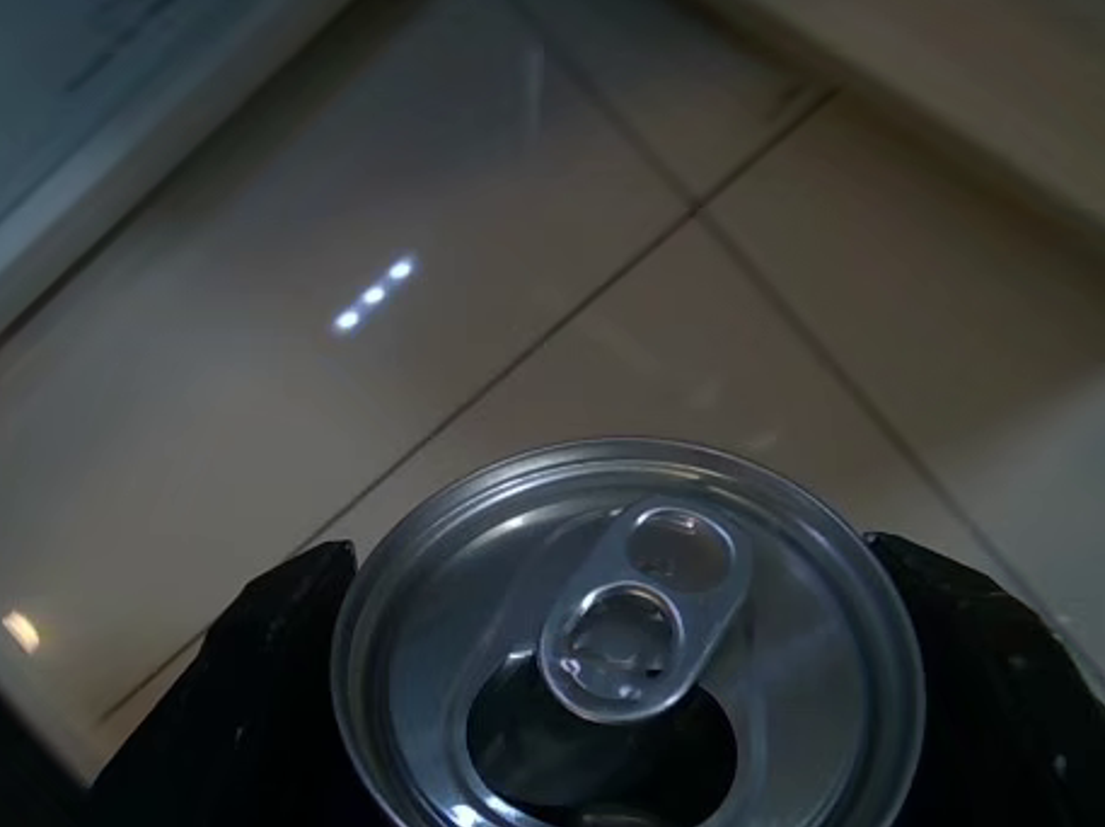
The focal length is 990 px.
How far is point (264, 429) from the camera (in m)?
0.693
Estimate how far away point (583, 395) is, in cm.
69.5
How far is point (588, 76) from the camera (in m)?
0.696
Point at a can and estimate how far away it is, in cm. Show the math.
Location: (654, 733)
Endpoints: (341, 741), (916, 760)
Span in the image = √((916 − 341)² + (760 − 741)²) = 575 px
Actual span ≈ 4.4 cm
Depth = focal length × actual span ÷ span in the image = 990 × 4.4 ÷ 575 = 7.6 cm
